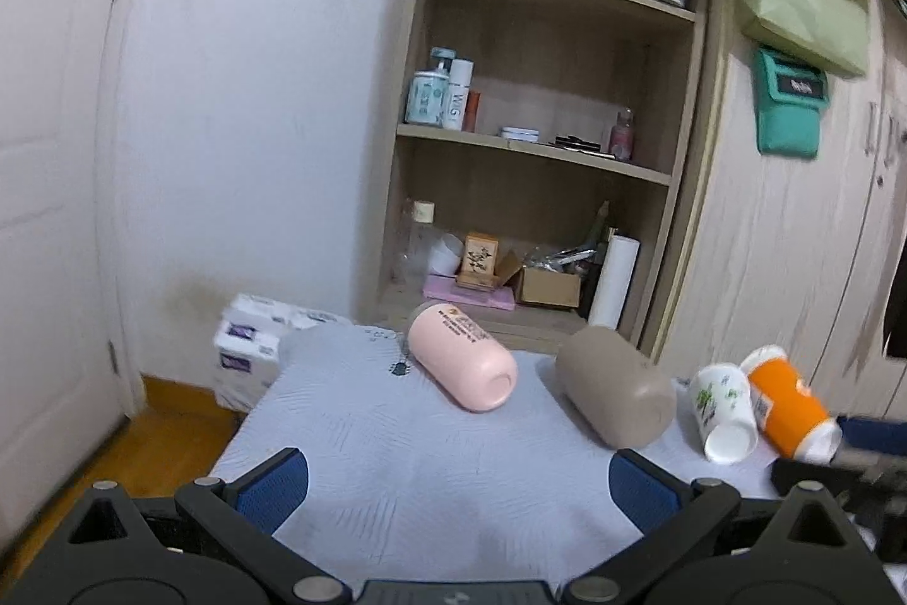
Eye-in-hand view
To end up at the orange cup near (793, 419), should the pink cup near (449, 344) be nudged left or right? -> right
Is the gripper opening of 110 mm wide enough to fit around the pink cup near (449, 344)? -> Yes.
